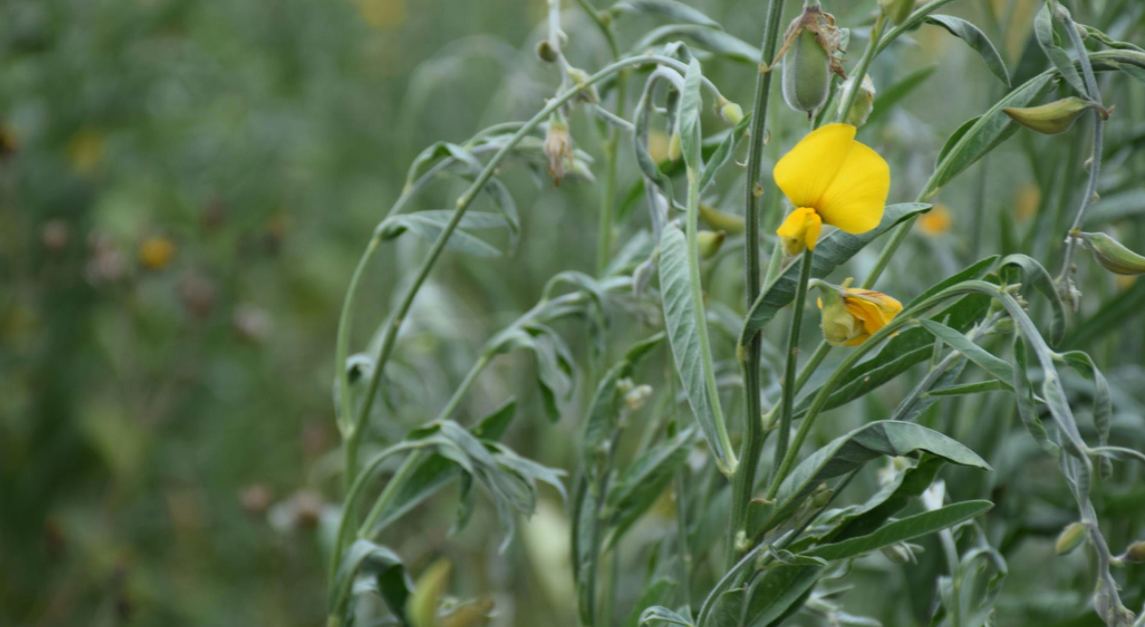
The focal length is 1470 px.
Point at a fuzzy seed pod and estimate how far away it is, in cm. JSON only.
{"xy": [1052, 114], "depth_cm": 33.7}
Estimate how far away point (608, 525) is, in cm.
46.3
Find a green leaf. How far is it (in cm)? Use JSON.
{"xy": [689, 341], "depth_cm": 34.9}
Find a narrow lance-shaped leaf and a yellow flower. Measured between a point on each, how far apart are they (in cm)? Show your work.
Narrow lance-shaped leaf: at (820, 266), depth ≈ 34.7 cm
Yellow flower: at (830, 185), depth ≈ 33.0 cm
Difference in the image plane ≈ 1.8 cm
Depth difference = 34.7 - 33.0 = 1.7 cm
Straight-line distance = √(difference in the image plane² + depth difference²) = √(1.8² + 1.7²) = 2.5 cm
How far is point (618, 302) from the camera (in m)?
0.466
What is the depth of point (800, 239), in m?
0.324
